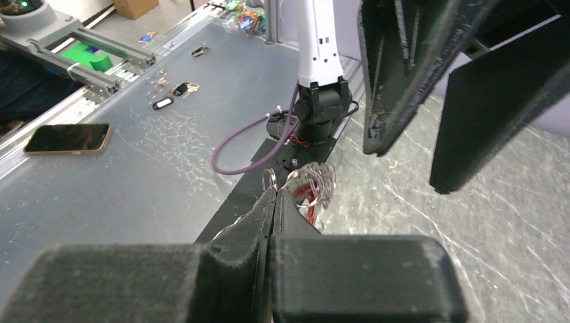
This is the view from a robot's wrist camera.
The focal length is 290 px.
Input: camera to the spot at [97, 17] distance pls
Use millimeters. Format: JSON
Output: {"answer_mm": 2264}
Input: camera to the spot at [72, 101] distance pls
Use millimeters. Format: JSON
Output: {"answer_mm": 654}
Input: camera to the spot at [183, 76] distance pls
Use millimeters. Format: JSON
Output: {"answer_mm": 710}
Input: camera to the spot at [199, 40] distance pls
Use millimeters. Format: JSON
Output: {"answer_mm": 806}
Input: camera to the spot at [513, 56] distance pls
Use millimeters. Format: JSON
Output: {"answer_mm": 134}
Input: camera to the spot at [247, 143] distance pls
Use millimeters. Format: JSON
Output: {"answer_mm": 588}
